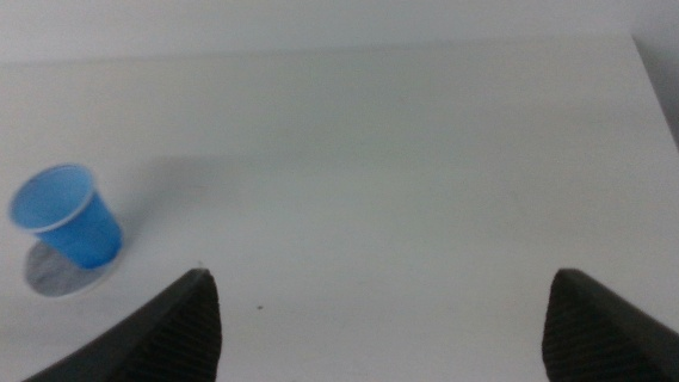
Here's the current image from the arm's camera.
Prompt: What's the minimum gripper opening that fits around the cup?
Response: 6.4 centimeters.

Prompt: What would a ruler say the cup is, lengthwise?
Response: 9.2 centimeters.

Prompt: Let me know the depth of the cup.
Response: 45.9 centimeters.

